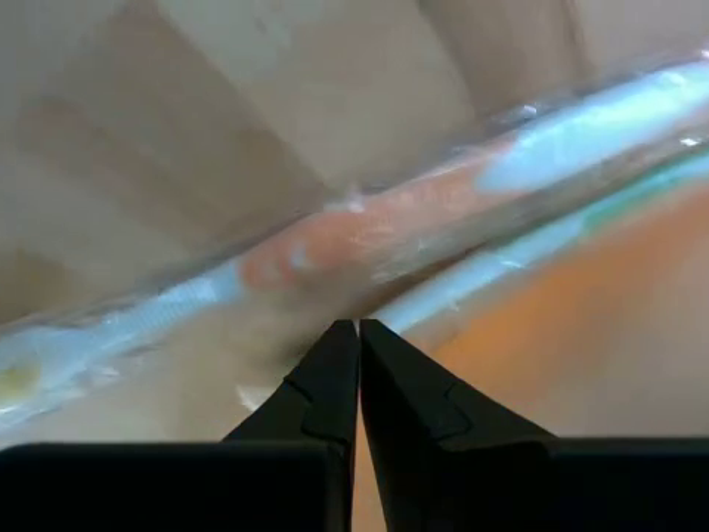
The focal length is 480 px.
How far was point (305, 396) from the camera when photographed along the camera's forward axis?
0.07 meters

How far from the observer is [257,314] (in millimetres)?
107

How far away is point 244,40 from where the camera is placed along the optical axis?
70mm

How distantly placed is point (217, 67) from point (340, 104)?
0.072ft

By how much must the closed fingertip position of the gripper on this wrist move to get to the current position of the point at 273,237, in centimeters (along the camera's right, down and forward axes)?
(-1.9, -2.4, -1.4)

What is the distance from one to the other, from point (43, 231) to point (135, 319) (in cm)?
2.6

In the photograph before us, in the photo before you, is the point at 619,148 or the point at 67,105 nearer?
the point at 67,105

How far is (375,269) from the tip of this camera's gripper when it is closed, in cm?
1.7

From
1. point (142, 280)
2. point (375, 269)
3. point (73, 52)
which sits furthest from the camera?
point (375, 269)

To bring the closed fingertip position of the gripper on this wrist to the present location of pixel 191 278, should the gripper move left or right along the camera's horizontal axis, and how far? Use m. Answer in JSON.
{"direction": "left", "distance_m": 0.035}

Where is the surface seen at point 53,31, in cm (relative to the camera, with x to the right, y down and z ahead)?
(-3.9, -3.1, 5.9)

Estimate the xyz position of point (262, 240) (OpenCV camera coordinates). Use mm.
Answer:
(-19, -5, 95)

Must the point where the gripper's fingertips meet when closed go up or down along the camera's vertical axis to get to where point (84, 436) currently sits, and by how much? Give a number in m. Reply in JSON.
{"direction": "down", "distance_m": 0.023}

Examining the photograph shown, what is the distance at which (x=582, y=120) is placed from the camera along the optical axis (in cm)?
10.3

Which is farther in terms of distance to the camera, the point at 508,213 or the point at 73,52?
the point at 508,213

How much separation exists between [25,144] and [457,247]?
8.8cm

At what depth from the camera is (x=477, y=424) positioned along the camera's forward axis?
0.207 feet

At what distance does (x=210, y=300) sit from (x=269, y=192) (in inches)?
1.07

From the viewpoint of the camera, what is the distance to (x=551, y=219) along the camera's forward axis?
0.12m

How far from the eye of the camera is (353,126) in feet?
0.28

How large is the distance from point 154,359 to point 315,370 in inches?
1.81

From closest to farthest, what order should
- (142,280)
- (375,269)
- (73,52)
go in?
1. (73,52)
2. (142,280)
3. (375,269)

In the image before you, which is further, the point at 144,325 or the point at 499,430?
the point at 144,325

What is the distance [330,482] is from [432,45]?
0.238ft

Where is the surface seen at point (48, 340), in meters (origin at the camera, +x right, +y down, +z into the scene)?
(-0.060, 0.015, 0.089)

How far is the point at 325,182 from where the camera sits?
0.09 meters

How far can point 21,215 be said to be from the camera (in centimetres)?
7.3
